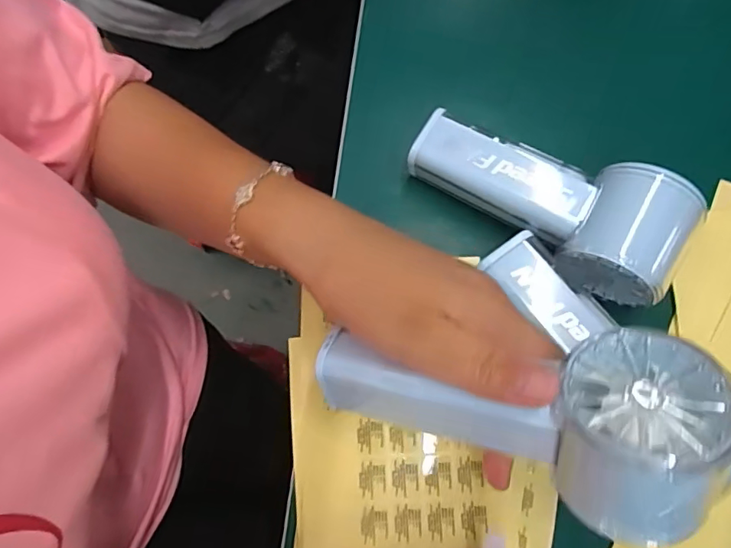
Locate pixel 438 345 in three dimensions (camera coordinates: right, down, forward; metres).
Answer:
(0.027, 0.026, 0.182)

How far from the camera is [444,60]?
404mm

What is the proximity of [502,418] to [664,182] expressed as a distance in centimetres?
14.7

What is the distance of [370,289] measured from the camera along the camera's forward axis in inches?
7.60

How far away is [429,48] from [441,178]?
169mm

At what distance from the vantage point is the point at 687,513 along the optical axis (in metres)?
0.17

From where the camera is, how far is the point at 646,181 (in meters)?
0.25

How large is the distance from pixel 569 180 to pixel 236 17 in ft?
1.10

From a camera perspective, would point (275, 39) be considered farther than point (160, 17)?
Yes

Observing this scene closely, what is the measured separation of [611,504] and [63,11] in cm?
38.7

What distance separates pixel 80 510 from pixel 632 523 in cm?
22.6

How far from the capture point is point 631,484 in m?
0.17

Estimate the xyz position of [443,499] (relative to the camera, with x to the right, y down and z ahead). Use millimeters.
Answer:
(40, 115, 255)

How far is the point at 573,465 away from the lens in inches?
7.07

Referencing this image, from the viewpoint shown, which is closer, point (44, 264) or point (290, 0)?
point (44, 264)

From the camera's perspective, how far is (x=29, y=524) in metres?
0.20

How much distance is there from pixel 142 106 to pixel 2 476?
0.20 metres

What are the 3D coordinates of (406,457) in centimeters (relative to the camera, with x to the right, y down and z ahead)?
(2.1, 9.5, 26.1)

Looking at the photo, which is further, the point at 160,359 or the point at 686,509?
the point at 160,359

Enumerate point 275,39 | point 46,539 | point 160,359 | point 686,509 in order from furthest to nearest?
point 275,39
point 160,359
point 46,539
point 686,509

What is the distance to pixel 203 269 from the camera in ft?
3.44

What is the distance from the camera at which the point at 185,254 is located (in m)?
1.05

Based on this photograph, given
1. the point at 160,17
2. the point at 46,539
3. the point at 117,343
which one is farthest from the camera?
the point at 160,17
